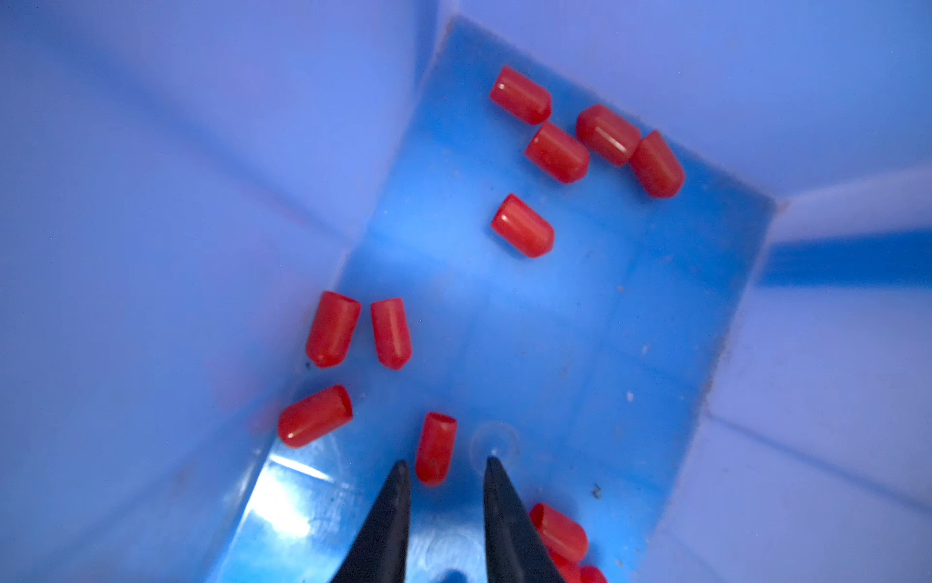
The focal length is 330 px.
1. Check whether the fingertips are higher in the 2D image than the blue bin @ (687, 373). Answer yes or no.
No.
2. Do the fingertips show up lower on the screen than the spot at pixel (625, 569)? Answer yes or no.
No.
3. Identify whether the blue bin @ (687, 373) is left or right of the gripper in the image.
right
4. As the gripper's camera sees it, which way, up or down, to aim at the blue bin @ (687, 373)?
up
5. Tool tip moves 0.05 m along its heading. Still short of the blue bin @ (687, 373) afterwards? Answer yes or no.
No.
